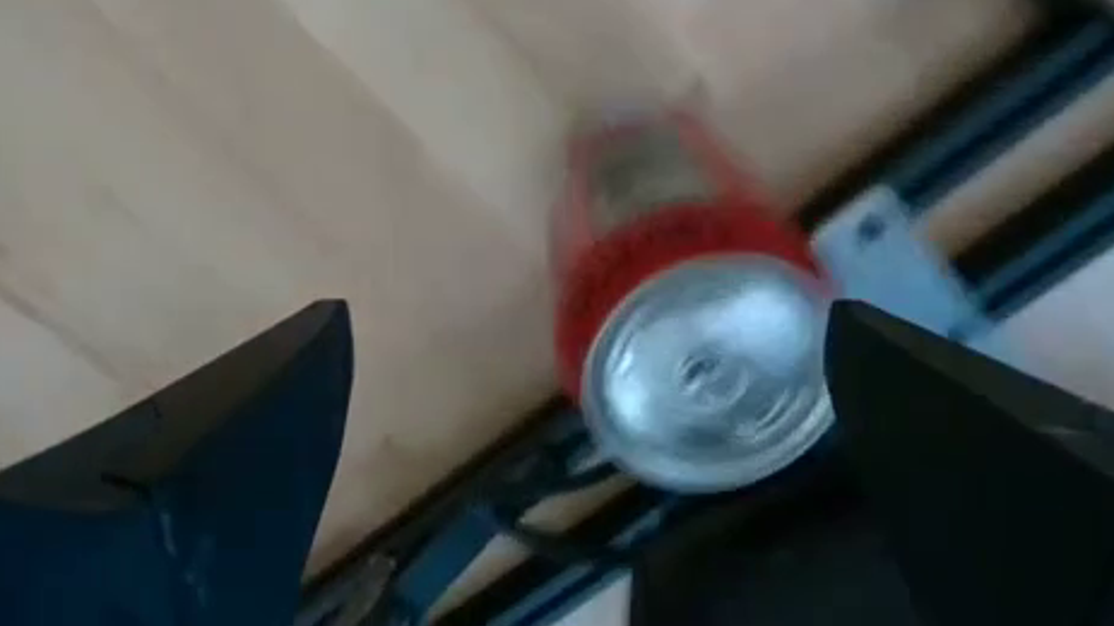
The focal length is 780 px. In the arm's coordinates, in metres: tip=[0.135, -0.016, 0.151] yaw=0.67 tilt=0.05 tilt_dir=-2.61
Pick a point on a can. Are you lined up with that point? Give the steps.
Can: pixel (694, 314)
Spot straight below the gripper: (579, 97)
Error right in the image ≈ 0.022 m
Error up in the image ≈ -0.019 m
Image right, in the arm's axes = (cos(yaw), sin(yaw)) = (cos(0.67), sin(0.67)) = (0.784, 0.621)
Image up, in the arm's axes = (-sin(yaw), cos(yaw)) = (-0.621, 0.784)
Move = error right × image right + error up × image up = 0.022 × (0.784, 0.621) + (-0.019) × (-0.621, 0.784) = (0.029, -0.001) m
New position = tip + move = (0.135, -0.016) + (0.029, -0.001) = (0.164, -0.017) m
Length of the move = √(0.029² + (-0.001)²) = 0.029 m
Lined up (within 0.02 m)? 0.029 ≥ 0.02, so no
